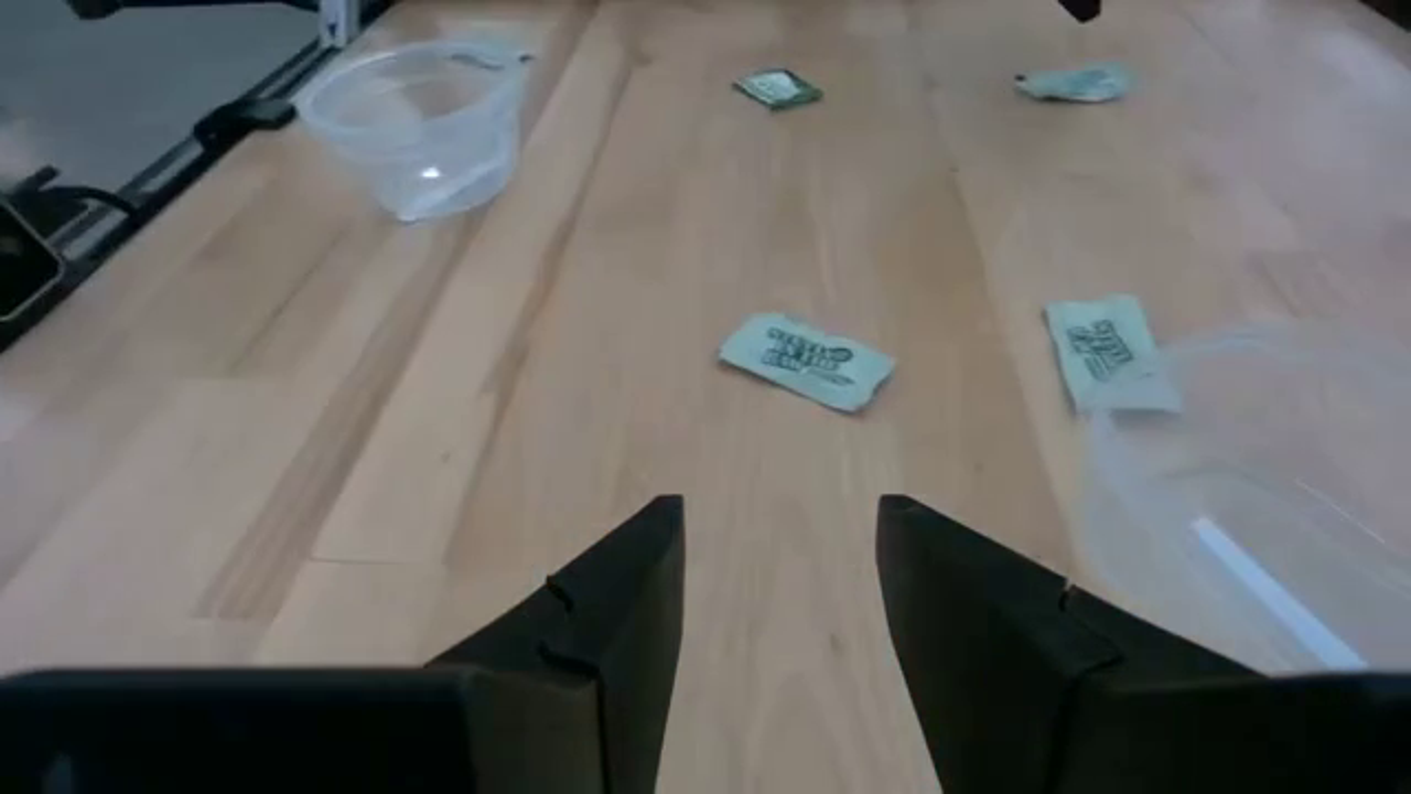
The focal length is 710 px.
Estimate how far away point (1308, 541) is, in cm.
20.4
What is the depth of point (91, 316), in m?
0.320
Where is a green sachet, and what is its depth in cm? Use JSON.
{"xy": [821, 365], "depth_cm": 26.7}
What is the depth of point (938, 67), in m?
0.456
